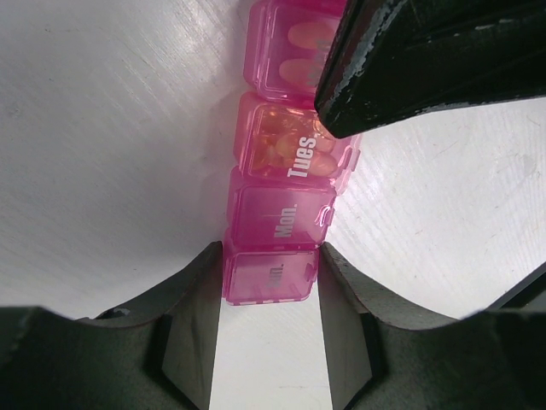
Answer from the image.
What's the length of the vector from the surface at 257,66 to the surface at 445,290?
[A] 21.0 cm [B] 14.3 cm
[A] 21.0 cm

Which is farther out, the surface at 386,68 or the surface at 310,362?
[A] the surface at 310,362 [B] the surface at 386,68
[A] the surface at 310,362

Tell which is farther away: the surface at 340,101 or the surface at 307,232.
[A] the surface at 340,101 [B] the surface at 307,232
[B] the surface at 307,232

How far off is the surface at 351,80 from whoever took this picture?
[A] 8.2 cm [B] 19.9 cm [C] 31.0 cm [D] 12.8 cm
[A] 8.2 cm

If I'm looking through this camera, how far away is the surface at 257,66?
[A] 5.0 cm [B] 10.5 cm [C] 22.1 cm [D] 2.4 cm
[B] 10.5 cm

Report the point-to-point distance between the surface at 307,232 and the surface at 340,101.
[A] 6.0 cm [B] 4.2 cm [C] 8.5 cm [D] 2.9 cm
[A] 6.0 cm

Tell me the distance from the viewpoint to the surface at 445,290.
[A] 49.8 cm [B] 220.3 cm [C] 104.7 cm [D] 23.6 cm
[D] 23.6 cm

